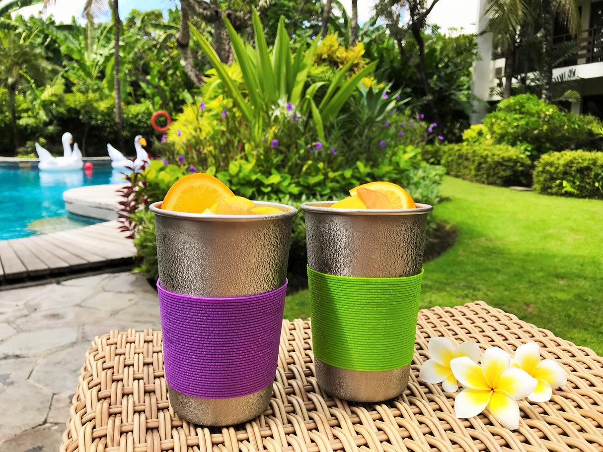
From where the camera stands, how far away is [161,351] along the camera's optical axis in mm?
689

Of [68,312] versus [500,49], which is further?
[500,49]

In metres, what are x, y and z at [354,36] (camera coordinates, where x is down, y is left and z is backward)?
(-3.65, -1.03, -8.47)

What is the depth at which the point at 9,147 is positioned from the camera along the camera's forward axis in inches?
556

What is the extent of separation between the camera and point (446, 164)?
7.61 meters

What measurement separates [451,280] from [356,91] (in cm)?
168

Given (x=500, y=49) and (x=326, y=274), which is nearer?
(x=326, y=274)

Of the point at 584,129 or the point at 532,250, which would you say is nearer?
the point at 532,250

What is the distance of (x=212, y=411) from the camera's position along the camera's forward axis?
0.50 m

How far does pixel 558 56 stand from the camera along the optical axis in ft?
32.0

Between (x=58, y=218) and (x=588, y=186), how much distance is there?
259 inches

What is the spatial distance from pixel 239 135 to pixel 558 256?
244cm

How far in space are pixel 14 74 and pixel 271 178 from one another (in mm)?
15057

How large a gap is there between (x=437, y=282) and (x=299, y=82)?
1567mm

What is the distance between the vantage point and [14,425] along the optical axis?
1.39m

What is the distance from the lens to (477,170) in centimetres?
674

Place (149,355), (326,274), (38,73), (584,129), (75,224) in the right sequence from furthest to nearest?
(38,73) > (584,129) > (75,224) > (149,355) > (326,274)

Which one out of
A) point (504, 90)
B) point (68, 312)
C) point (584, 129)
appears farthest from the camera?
point (504, 90)

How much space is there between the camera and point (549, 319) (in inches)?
91.7

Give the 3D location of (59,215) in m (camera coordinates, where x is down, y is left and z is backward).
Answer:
(-0.15, 3.36, -6.12)

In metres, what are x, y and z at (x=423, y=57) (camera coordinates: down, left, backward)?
(-4.07, -2.96, -10.62)

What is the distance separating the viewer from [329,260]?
1.73 ft

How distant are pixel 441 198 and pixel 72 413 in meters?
4.99
